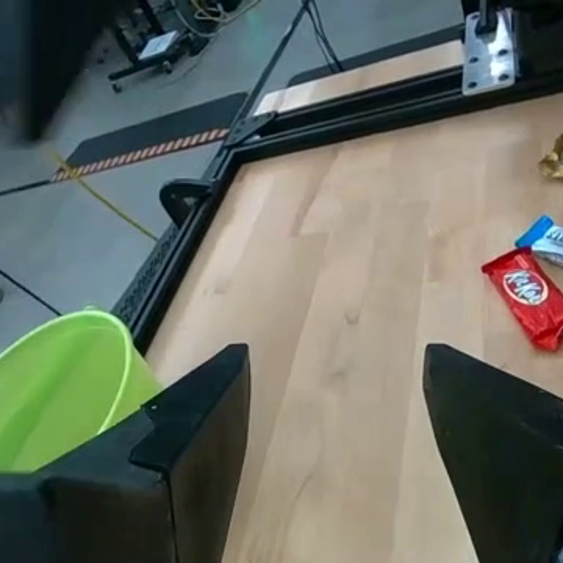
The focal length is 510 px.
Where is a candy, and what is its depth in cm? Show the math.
Position in the image: (549, 319)
Edges: (513, 312), (551, 282)
Size in the image = sqrt((551 - 513)^2 + (312 - 282)^2) = 48 px
Physical size ≈ 3.1 cm
Depth = focal length * physical size / size in the image = 510 * 3.1 / 48 = 32.9 cm
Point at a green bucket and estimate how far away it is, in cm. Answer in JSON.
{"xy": [63, 385], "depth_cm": 37.1}
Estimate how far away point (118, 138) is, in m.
3.520
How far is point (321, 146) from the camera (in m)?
0.603
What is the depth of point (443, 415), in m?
0.099
